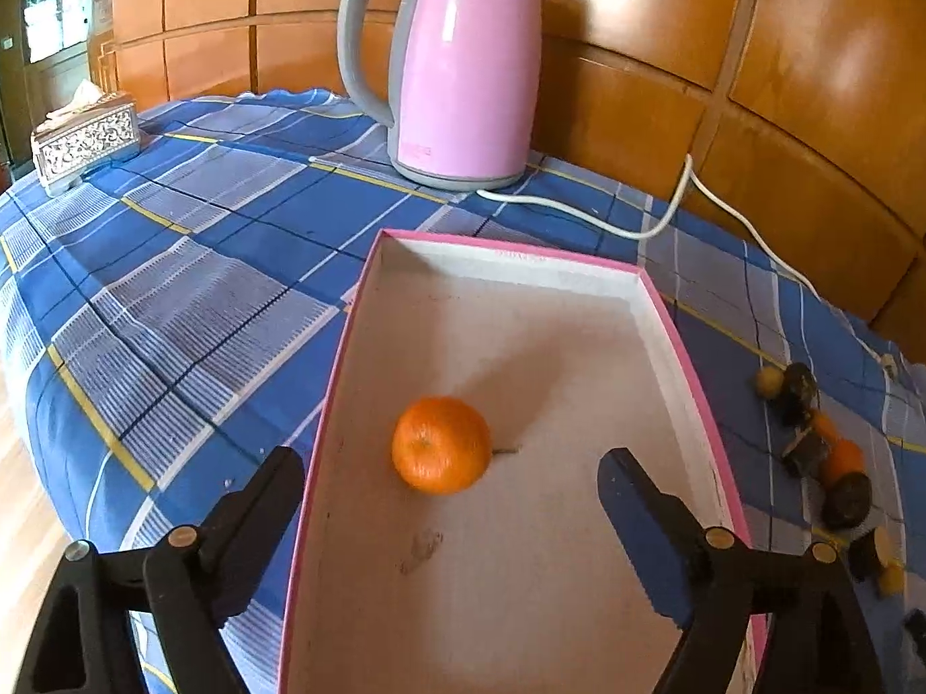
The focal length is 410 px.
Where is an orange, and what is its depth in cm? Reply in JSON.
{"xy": [441, 445], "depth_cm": 15.3}
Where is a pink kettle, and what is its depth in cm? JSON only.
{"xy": [453, 62], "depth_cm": 29.5}
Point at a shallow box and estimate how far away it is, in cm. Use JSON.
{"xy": [632, 360], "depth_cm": 24.4}
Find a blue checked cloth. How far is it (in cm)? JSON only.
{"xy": [198, 270], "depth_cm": 26.4}
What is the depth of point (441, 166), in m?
0.360
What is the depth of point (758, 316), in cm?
32.1
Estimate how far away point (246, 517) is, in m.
0.073
